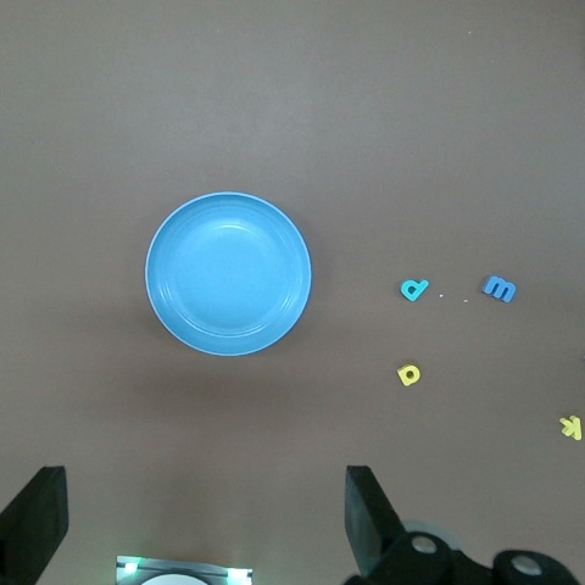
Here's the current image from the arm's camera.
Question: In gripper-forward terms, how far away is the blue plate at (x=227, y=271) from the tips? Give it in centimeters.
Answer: ~42.3 cm

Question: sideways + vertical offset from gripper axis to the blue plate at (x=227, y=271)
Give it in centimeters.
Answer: left 0.3 cm, then up 5.8 cm

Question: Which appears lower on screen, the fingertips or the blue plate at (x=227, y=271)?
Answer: the fingertips

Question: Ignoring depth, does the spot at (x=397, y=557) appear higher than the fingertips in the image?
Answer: no

